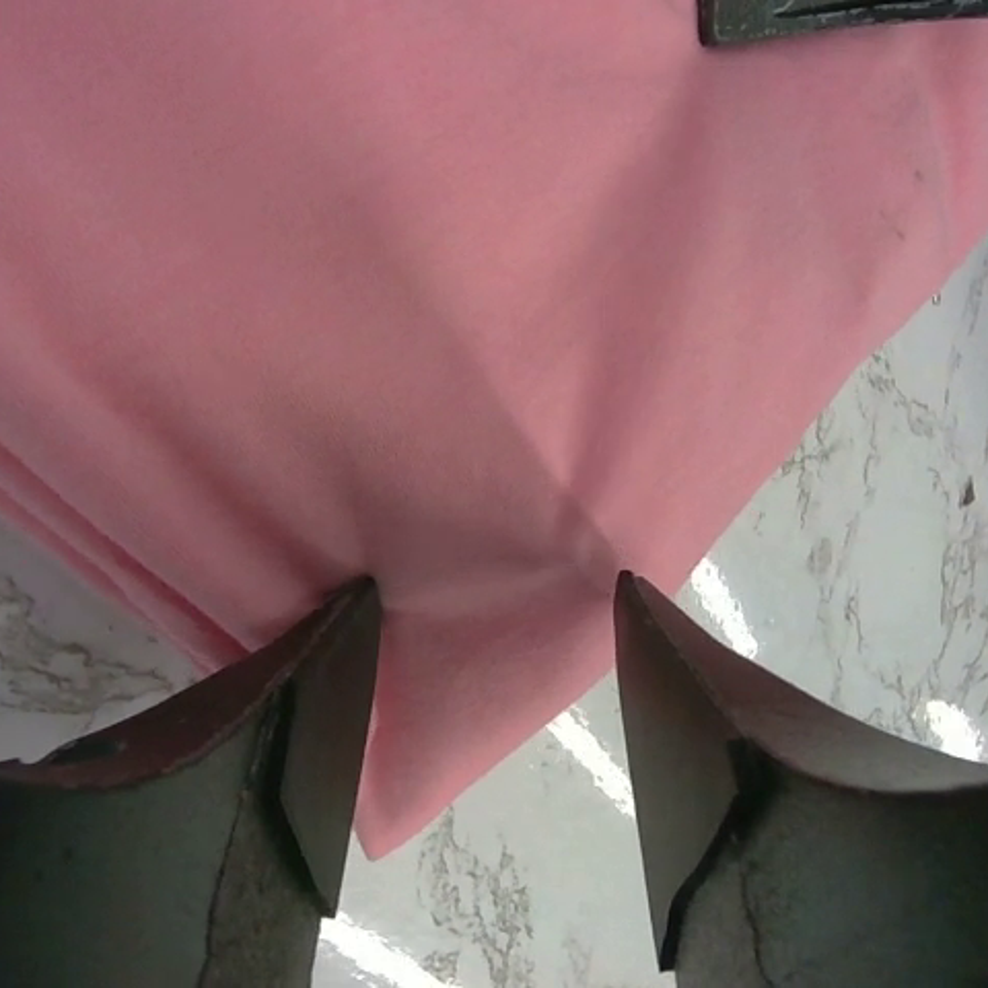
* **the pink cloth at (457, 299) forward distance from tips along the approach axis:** 3.3 centimetres
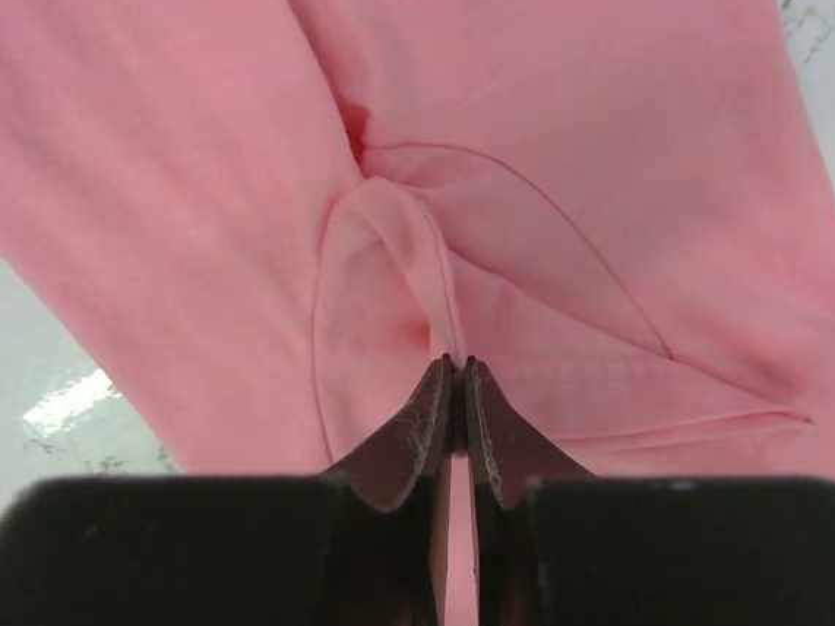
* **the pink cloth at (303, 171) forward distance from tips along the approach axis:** 3.9 centimetres
